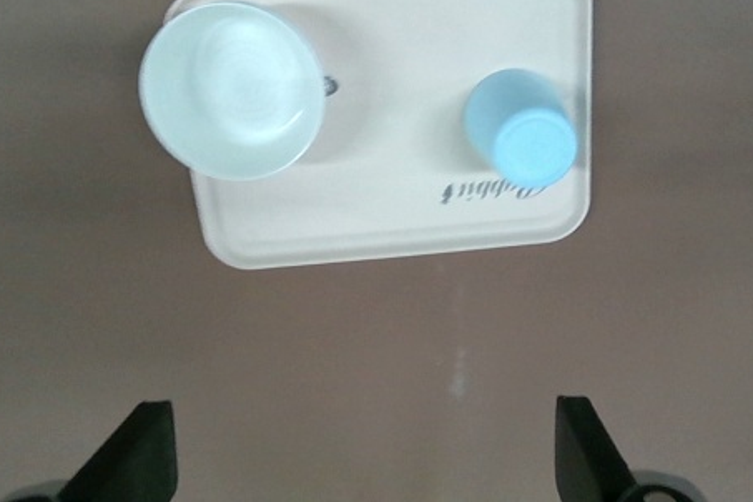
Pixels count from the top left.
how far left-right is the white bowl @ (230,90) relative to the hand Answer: About 0.118 m to the left.
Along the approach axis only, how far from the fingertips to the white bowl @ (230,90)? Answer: The white bowl @ (230,90) is 0.306 m ahead.
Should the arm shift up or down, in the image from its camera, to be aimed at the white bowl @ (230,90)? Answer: That's a move up.
